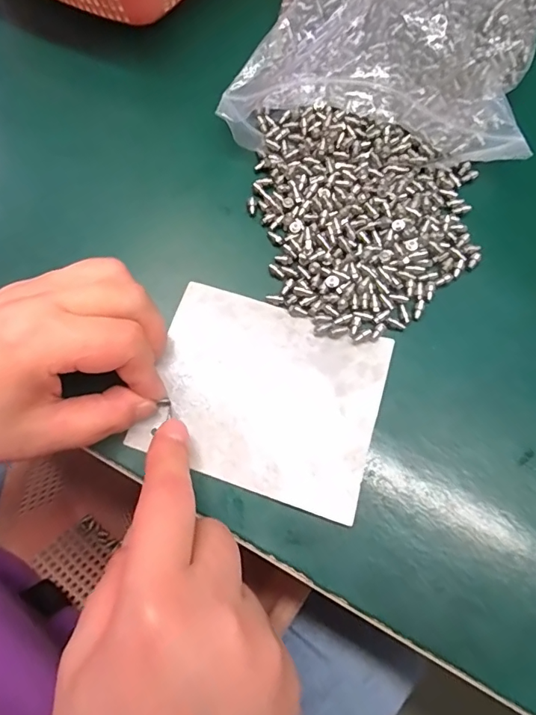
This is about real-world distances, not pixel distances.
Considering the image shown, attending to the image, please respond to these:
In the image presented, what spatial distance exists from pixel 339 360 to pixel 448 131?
150 millimetres

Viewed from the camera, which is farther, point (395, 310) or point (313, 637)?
point (313, 637)

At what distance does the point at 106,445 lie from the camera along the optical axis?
0.226 metres

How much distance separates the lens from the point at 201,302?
250 millimetres

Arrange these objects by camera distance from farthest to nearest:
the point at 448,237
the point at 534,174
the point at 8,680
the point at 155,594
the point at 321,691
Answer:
the point at 534,174, the point at 321,691, the point at 448,237, the point at 8,680, the point at 155,594

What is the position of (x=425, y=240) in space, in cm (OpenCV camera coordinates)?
(8.3, -6.3, 25.5)

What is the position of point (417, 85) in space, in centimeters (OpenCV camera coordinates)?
(8.8, -16.1, 27.6)

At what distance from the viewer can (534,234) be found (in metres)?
0.702

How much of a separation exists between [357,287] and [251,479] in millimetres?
108

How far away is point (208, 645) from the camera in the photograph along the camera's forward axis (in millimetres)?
147

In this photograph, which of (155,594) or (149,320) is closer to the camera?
(155,594)

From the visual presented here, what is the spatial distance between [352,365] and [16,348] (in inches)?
5.93

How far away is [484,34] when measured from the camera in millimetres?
273

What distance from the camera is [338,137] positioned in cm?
26.8

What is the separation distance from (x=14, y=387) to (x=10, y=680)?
0.399 feet

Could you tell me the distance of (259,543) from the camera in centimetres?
22.2

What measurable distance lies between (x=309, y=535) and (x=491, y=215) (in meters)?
0.657

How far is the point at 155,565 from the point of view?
15.5 centimetres

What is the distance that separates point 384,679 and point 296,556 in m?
0.203

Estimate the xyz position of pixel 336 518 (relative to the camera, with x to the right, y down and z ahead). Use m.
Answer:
(0.029, 0.068, 0.219)

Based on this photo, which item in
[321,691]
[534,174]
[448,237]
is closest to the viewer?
[448,237]

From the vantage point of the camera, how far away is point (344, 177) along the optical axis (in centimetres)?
26.5

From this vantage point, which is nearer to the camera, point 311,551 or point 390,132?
point 311,551
